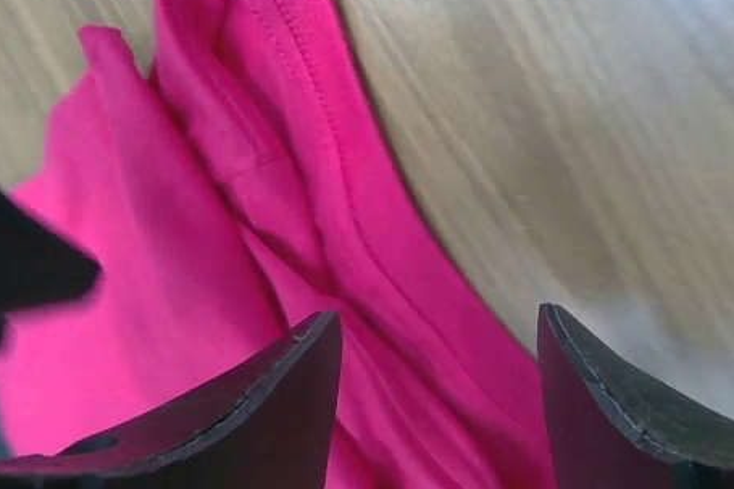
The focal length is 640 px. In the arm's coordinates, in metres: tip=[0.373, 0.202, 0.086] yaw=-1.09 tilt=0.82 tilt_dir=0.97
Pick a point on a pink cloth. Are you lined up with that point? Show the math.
Pink cloth: at (228, 184)
Where the gripper would land, going straight down: (522, 273)
Gap right in the image: about -0.106 m
Gap up in the image: about 0.026 m
Image right, in the arm's axes = (cos(yaw), sin(yaw)) = (cos(-1.09), sin(-1.09)) = (0.462, -0.887)
Image up, in the arm's axes = (-sin(yaw), cos(yaw)) = (0.887, 0.462)
Move = gap right * image right + gap up * image up = -0.106 * (0.462, -0.887) + 0.026 * (0.887, 0.462) = (-0.026, 0.106) m
New position = tip + move = (0.373, 0.202) + (-0.026, 0.106) = (0.347, 0.308) m
Length of the move = sqrt((-0.026)^2 + 0.106^2) = 0.109 m
Lined up (within 0.02 m)? 0.109 >= 0.02, so no
